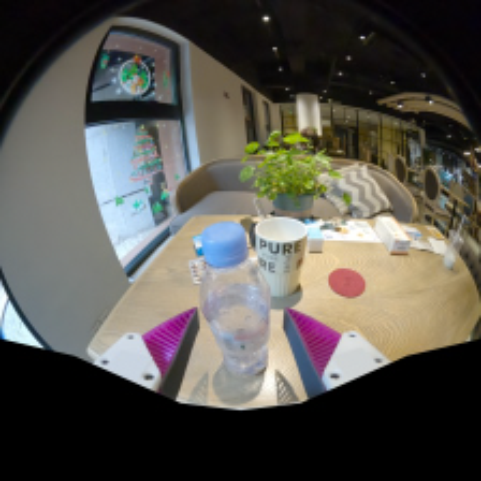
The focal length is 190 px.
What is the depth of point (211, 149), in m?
1.943
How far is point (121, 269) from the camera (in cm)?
81.3
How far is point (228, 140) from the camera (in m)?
2.402
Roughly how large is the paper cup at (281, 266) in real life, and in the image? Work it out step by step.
Physical span ≈ 15.2 cm
Opposite edges: (281, 217), (281, 297)
Span in pixels = 297 − 217 = 80 px
